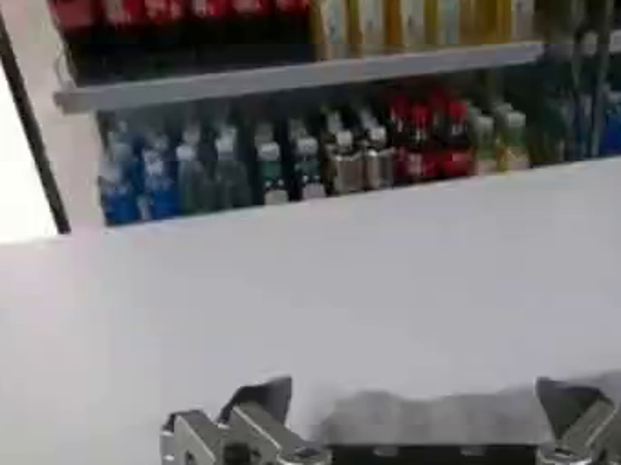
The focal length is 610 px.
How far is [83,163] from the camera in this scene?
150.4 centimetres

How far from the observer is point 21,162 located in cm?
175.3

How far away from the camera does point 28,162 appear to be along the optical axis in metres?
1.756

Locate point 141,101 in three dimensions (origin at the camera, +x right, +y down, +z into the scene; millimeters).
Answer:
(-285, -225, 1084)

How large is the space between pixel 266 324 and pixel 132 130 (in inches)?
44.87

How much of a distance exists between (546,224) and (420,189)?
0.304 feet

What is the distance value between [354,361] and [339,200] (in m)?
0.167

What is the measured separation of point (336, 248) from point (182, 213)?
0.884m

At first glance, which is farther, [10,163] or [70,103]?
[10,163]

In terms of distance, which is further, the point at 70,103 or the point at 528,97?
the point at 528,97

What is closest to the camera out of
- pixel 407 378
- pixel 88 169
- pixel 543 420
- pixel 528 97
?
pixel 543 420

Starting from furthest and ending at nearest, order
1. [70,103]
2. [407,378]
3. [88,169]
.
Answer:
[88,169], [70,103], [407,378]

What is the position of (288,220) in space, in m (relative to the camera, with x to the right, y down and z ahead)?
(-0.013, -0.008, 0.394)

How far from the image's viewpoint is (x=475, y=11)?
1.118 meters

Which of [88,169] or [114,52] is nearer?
[114,52]

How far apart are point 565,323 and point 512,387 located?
53mm

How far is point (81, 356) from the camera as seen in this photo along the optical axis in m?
0.291

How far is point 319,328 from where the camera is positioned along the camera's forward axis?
0.287 meters

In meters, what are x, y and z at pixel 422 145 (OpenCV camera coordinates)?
(0.225, -0.173, 1.187)

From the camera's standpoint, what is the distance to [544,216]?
1.178 ft

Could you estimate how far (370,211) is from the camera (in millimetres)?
391

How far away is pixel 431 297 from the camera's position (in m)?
0.298

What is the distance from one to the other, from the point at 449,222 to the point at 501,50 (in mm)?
865
